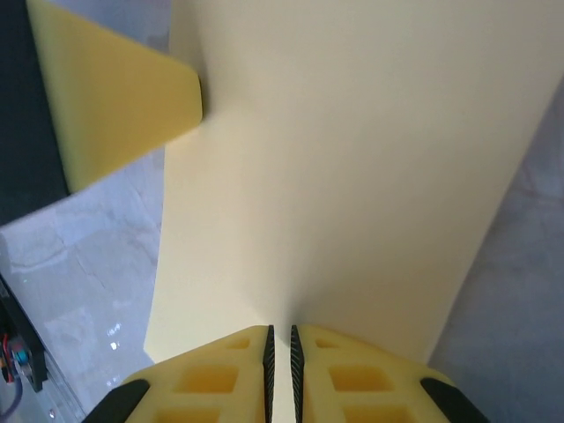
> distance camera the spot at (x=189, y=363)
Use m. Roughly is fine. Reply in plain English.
Measured from the camera, the spot at (x=189, y=363) is 0.07 meters away.
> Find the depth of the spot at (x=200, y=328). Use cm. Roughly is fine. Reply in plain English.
The spot at (x=200, y=328) sits 13 centimeters from the camera.
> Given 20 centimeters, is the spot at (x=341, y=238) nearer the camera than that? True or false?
True
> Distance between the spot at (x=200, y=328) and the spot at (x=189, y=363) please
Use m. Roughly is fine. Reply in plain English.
The spot at (x=200, y=328) and the spot at (x=189, y=363) are 0.06 meters apart.
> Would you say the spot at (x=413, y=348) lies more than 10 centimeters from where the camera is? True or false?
False
